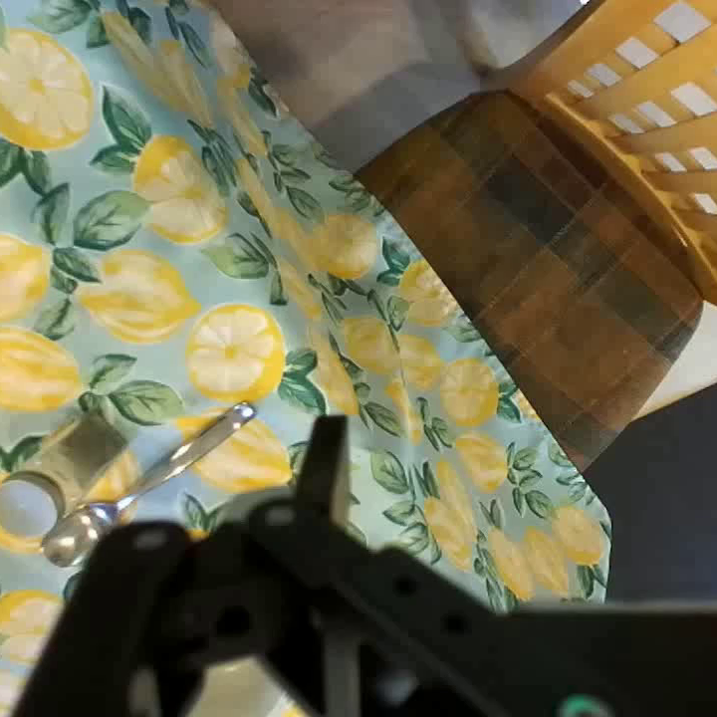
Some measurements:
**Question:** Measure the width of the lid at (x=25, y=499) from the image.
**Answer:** 4.4 centimetres

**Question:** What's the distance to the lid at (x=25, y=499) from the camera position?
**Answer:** 46.0 centimetres

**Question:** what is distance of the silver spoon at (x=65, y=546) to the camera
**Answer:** 56.1 centimetres

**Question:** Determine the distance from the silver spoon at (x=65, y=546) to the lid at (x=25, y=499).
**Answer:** 11.7 centimetres

